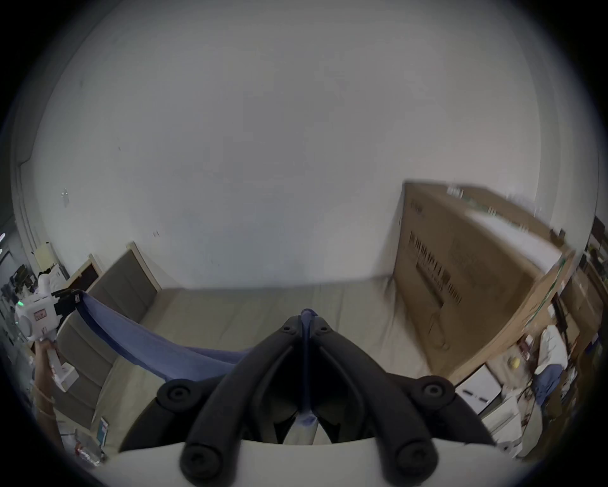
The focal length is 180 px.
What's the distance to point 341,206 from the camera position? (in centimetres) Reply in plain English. The camera is 69.9 cm from point 341,206.
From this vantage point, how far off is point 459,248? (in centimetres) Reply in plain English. Its depth is about 37.4 cm.
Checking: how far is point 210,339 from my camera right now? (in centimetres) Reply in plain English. The camera is 63.9 cm from point 210,339.
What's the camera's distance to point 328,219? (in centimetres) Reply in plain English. That's 73.1 cm.
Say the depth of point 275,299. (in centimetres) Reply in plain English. Depth: 82.1 cm.
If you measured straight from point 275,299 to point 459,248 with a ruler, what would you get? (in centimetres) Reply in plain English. About 75.6 cm, straight-line.
